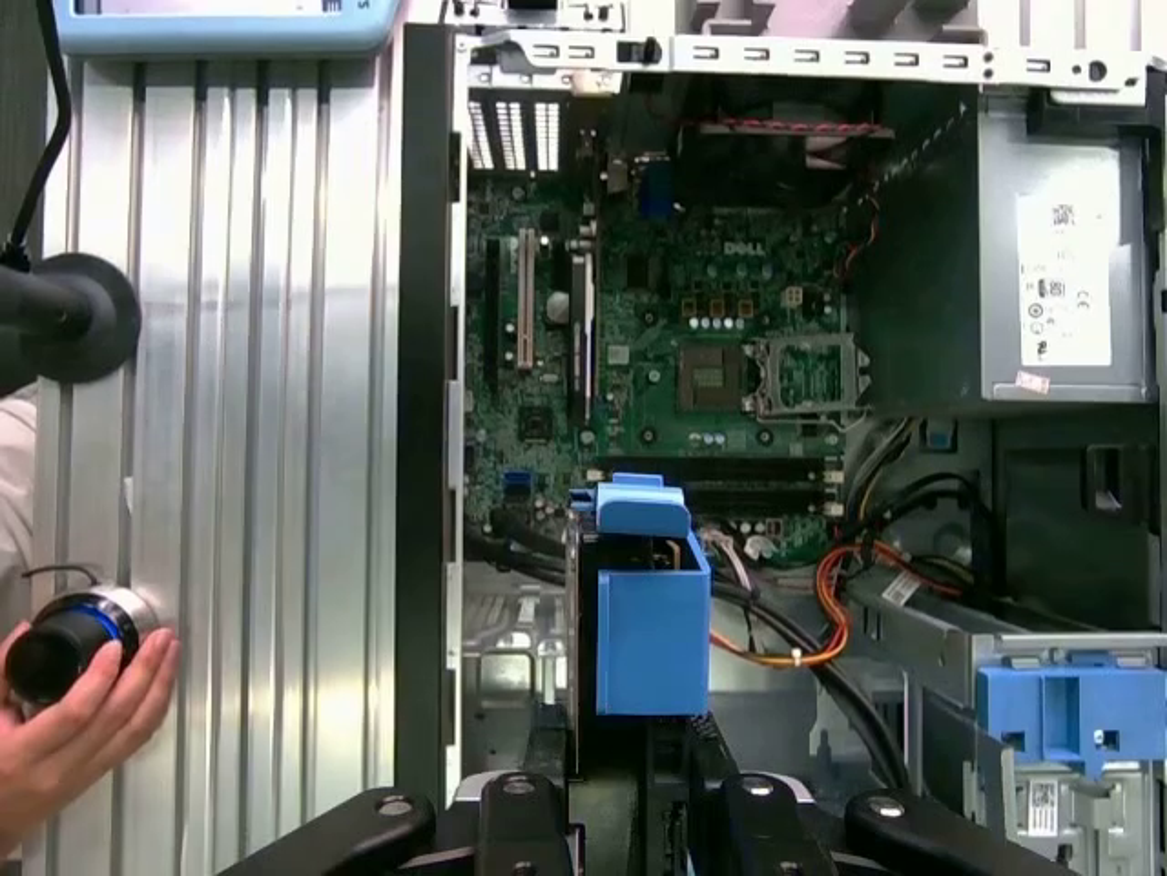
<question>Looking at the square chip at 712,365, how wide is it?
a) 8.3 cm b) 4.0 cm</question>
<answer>b</answer>
